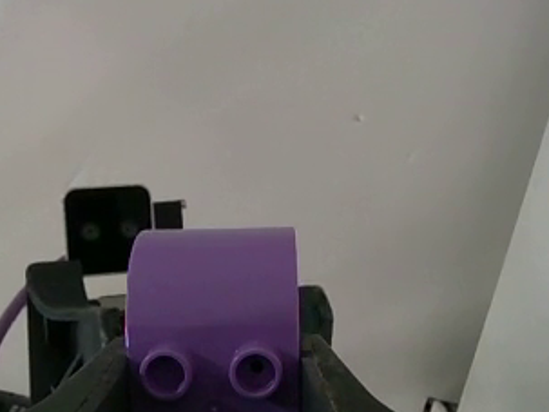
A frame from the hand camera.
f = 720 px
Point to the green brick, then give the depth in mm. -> I can't find the green brick in this picture.
Depth to the purple brick, please. [mm] Answer in a sentence. -> It's roughly 123 mm from the lens.
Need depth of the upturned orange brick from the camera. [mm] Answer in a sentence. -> I can't answer that: there isn't an upturned orange brick in the photo.
